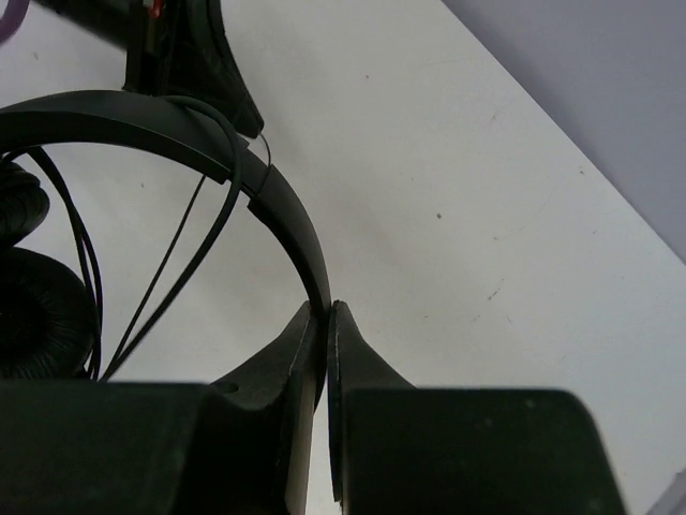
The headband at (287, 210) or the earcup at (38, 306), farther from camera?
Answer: the earcup
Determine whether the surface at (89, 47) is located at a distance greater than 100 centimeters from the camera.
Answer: no
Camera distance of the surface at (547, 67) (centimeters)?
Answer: 52.9 centimeters
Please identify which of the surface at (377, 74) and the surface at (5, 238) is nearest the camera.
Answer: the surface at (5, 238)
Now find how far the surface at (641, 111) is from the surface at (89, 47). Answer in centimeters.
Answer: 66.1 centimeters
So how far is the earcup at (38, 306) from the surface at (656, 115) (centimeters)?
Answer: 57.7 centimeters
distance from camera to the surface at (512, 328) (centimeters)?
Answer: 48.2 centimeters
